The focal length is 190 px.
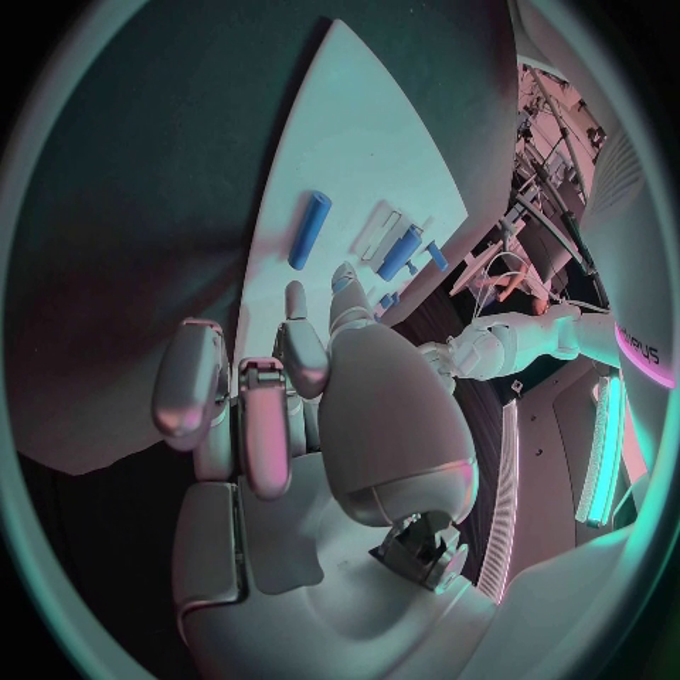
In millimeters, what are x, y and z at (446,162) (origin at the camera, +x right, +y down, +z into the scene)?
(124, -156, 153)

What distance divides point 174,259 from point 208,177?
0.048 metres

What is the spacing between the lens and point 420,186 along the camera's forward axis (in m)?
0.165

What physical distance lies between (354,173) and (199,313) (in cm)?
15.1

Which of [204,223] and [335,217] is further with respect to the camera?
[335,217]

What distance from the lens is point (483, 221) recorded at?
0.405 metres

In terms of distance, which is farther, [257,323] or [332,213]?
[257,323]

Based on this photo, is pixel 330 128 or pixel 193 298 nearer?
pixel 330 128

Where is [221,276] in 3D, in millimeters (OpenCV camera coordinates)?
(-85, -37, 125)

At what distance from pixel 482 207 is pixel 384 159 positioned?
1.245 feet

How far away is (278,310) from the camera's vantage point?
203 mm

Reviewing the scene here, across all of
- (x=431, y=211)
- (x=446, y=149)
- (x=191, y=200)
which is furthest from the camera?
(x=431, y=211)

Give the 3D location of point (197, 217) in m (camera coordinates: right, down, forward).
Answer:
(-0.078, -0.055, 0.083)

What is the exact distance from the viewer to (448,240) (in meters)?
0.355

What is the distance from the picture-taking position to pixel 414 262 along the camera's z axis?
315 millimetres

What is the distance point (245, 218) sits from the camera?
0.105 m

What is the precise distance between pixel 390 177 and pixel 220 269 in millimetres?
151

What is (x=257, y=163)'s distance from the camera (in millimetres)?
83

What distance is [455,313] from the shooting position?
2348 mm

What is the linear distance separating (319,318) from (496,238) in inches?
67.34

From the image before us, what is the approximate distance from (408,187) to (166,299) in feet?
0.740

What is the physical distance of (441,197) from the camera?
20.3 centimetres

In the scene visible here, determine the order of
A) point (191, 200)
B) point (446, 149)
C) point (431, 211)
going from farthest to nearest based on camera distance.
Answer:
point (431, 211) → point (446, 149) → point (191, 200)
